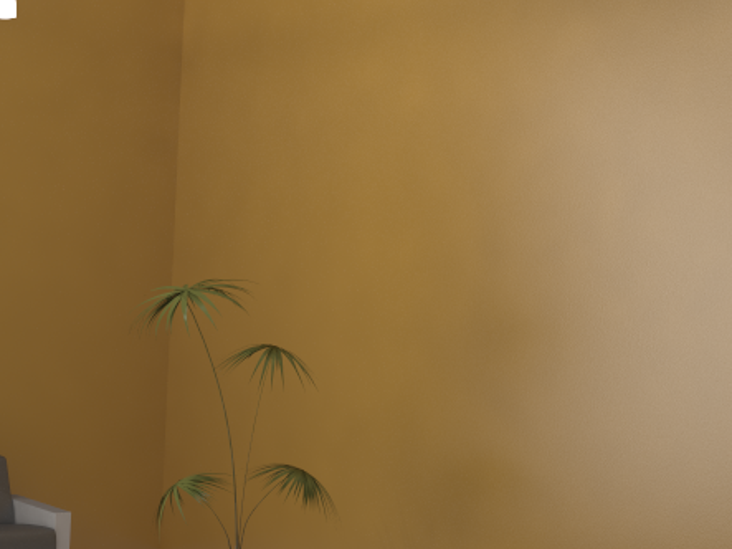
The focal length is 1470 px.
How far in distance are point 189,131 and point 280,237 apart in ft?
4.51

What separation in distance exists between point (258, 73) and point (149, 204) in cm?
133

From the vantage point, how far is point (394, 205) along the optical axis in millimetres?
8762

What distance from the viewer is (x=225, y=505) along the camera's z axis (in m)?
9.98

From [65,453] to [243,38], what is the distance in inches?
123

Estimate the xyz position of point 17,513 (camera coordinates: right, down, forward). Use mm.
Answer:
(-2206, 1512, 9254)

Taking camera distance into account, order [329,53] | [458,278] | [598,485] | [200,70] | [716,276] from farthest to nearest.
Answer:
[200,70]
[329,53]
[458,278]
[598,485]
[716,276]

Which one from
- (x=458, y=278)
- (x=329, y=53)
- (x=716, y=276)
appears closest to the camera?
(x=716, y=276)

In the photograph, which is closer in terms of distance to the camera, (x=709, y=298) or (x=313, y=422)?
(x=709, y=298)

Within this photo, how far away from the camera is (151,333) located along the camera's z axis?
10.5m

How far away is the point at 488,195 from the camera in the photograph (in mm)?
8172

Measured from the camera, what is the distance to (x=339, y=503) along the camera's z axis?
907 centimetres

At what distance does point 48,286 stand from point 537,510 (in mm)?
3867

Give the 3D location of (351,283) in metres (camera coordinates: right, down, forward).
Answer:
(-0.10, 0.05, 9.05)

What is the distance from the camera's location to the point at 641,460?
289 inches

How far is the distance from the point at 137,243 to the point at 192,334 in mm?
758

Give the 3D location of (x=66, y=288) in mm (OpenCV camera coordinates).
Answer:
(-2067, 102, 10039)

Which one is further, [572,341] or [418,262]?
[418,262]

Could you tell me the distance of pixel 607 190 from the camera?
7537 millimetres

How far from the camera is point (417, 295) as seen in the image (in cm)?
859

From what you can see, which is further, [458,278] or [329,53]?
[329,53]

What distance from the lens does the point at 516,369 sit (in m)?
7.98

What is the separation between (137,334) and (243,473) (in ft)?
4.37
